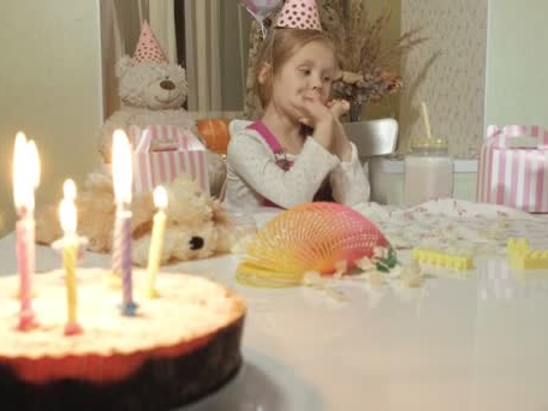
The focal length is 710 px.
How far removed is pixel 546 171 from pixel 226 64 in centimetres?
122

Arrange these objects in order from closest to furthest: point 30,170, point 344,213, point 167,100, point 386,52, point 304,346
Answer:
point 30,170 → point 304,346 → point 344,213 → point 167,100 → point 386,52

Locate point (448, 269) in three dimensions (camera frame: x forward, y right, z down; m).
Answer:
(0.84, 0.21, 0.08)

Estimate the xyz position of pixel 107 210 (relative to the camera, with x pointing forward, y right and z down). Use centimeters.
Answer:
(91, -22, 1)

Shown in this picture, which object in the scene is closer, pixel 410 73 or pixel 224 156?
pixel 224 156

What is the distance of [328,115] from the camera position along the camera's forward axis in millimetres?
1576

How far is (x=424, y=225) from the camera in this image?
1.13 meters

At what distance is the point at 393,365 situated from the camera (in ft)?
1.62

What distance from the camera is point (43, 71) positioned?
2.07 m

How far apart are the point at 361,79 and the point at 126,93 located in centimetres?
74

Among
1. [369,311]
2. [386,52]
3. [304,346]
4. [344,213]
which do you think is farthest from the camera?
[386,52]

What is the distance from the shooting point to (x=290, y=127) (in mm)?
1652

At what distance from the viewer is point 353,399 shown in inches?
17.1

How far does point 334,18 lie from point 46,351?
6.85 ft

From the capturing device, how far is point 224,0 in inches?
89.6

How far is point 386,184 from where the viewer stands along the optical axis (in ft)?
7.33

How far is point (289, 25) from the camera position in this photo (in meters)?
1.60

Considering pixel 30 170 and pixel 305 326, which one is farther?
pixel 305 326

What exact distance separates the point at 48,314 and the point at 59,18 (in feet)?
5.97

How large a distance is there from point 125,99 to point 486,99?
1053 millimetres

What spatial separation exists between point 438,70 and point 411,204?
36.5 inches

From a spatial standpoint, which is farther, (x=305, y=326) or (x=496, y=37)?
(x=496, y=37)

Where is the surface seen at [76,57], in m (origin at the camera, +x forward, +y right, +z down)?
(2.08, -0.59, -0.44)
